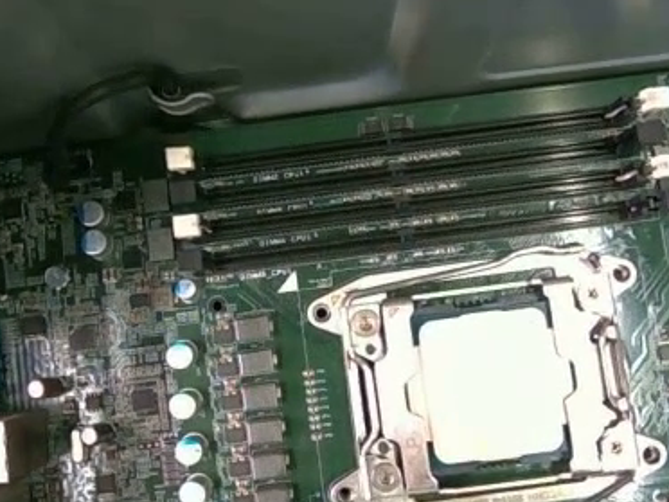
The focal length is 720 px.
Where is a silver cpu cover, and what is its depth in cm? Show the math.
Pixel: (488, 366)
Edges: (351, 404), (625, 362)
Apparent span = √((625 - 351)² + (404 - 362)²) = 277 px
Physical span ≈ 8.3 cm
Depth = focal length · physical span / apparent span = 720 · 8.3 / 277 = 21.6 cm
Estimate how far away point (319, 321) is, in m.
0.221
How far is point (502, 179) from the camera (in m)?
0.223
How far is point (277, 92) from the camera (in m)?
0.219
